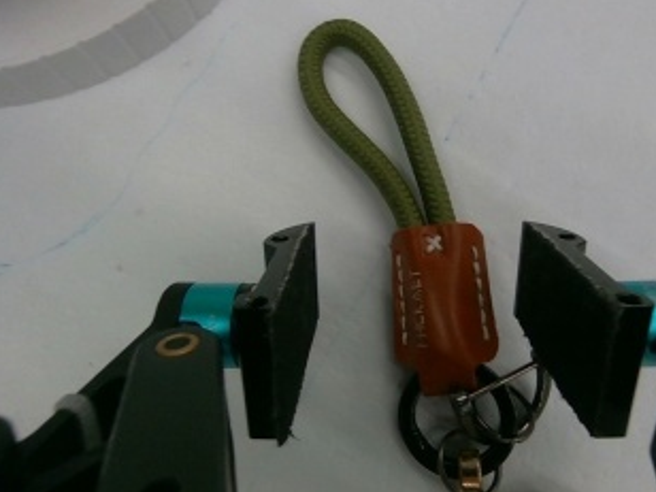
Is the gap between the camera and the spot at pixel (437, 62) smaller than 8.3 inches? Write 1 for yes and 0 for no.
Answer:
1
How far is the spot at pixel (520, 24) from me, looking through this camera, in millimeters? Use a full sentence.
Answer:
Relative to the camera, the spot at pixel (520, 24) sits at a depth of 131 millimeters.
